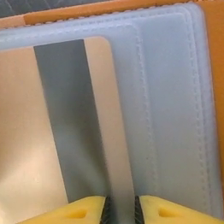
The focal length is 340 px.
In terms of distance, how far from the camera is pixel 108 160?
0.087 m

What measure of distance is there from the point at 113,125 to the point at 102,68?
14 mm

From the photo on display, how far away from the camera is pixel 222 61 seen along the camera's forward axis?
0.074 m

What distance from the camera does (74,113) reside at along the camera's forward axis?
0.280ft

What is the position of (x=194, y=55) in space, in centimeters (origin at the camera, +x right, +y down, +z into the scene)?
(1.9, -1.3, 7.5)

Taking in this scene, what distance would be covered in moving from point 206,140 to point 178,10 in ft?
0.103

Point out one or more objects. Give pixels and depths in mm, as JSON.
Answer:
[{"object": "pale sheet", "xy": [105, 121], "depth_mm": 84}, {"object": "grey strip", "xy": [59, 113], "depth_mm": 87}]

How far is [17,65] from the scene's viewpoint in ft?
0.282

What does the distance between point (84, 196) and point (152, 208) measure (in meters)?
0.021

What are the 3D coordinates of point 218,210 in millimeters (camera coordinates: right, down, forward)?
(27, 25, 85)

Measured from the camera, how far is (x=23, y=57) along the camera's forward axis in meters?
0.085

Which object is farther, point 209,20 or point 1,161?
point 1,161

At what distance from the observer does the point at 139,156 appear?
0.280ft

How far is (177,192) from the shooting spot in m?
0.086

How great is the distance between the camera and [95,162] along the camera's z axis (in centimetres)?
8.9
